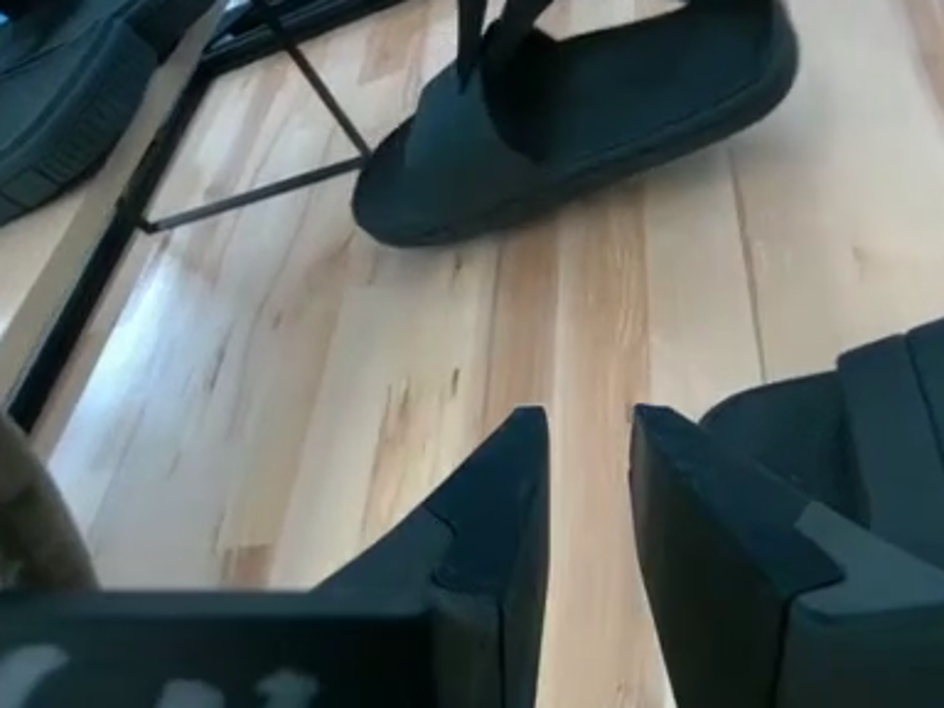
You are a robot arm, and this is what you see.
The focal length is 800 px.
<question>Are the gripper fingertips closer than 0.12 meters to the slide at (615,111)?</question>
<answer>nope</answer>
